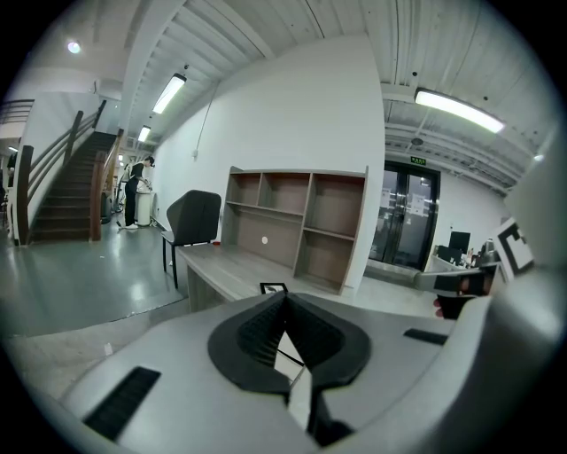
Q1. Which is more close to camera, the point at [322, 241] or the point at [407, 204]?
A1. The point at [322, 241].

Q2. Which is at less depth: the point at [288, 151] or the point at [396, 258]?
A2. The point at [288, 151].

Q3. What's farther from the viewpoint: the point at [178, 130] or the point at [330, 186]?
A3. The point at [178, 130].

Q4. what is distance of the point at [223, 238] to the camera
(in millimetres)
A4. 991 millimeters.

Q5. Please compute the straight-line distance between the point at [178, 130] and the point at [407, 204]. (in millimetres)
A5. 5296 millimeters.

